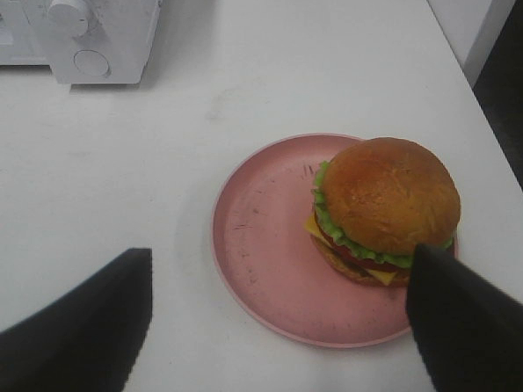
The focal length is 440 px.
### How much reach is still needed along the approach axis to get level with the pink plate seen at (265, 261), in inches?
8.5 inches from the fingertips.

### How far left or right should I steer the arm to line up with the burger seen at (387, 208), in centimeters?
Roughly 7.5 centimeters to the right for the burger seen at (387, 208).

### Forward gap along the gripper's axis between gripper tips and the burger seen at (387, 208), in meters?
Approximately 0.165 meters.

